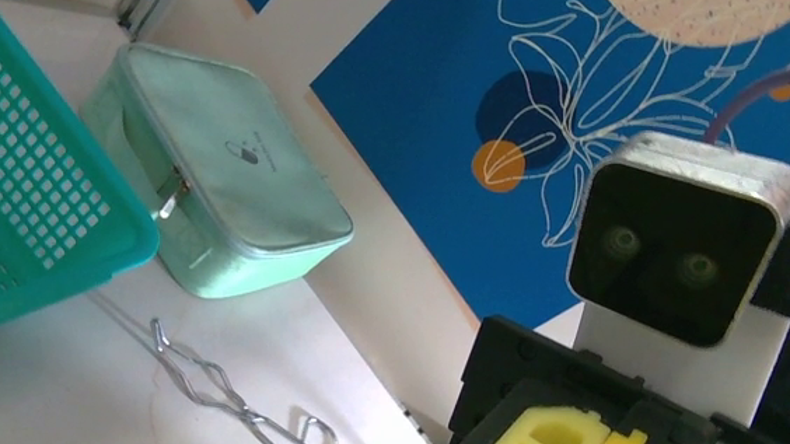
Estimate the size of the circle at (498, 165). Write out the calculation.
Physical span ≈ 5.9 cm
Endpoints: (498, 140), (498, 192)
Span in the image = 192 − 140 = 52 px
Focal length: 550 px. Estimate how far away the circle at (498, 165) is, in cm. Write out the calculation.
Distance = focal length × physical span / span in the image = 550 × 5.9 / 52 = 62.4 cm
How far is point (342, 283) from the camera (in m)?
0.768
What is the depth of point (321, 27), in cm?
67.0
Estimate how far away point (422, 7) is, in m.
0.622
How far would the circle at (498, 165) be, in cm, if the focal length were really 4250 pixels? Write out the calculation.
Distance = focal length × physical span / span in the image = 4250 × 5.9 / 52 = 482.2 cm
